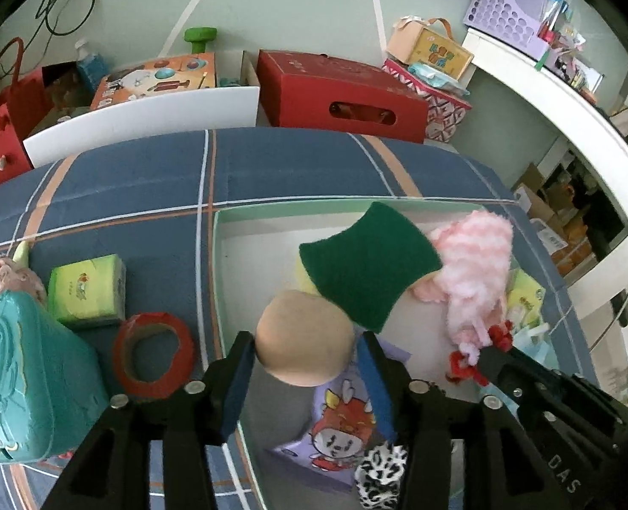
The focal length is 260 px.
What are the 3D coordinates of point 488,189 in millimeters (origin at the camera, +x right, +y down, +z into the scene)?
(301, -117, 370)

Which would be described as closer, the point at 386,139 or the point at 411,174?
the point at 411,174

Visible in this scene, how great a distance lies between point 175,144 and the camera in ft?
0.860

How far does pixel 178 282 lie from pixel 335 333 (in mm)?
122

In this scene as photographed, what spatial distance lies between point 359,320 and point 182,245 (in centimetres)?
14.4

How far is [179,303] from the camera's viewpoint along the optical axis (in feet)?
0.530

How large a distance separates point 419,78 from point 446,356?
630 mm

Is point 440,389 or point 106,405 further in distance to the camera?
point 440,389

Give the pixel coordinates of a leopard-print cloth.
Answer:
(379, 477)

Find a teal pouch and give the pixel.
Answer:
[20, 379]

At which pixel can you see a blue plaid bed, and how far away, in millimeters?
(135, 183), 214 millimeters

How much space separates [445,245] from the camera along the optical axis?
0.645 ft

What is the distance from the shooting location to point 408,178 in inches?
12.36

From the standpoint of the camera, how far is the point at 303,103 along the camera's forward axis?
395 mm

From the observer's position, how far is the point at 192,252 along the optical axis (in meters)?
0.186

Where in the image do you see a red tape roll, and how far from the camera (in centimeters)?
[152,357], 13.6 centimeters

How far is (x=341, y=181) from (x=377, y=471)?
261 millimetres

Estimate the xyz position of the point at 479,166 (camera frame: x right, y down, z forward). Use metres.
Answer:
(0.331, -0.182, 0.427)

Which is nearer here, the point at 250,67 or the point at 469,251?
the point at 469,251

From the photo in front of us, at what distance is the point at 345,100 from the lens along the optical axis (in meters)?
0.417

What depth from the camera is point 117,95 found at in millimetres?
290

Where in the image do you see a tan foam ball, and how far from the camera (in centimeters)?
[305, 338], 11.0 centimeters
